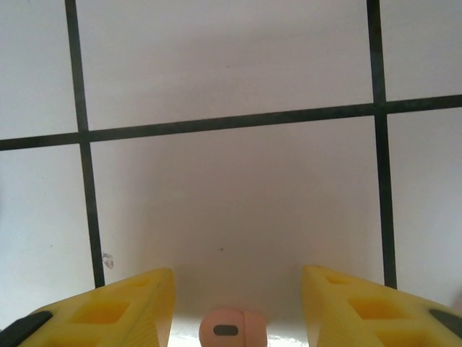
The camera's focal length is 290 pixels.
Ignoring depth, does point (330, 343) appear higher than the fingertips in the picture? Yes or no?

No

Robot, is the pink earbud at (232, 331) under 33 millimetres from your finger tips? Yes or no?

Yes

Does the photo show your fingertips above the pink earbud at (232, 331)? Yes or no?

Yes

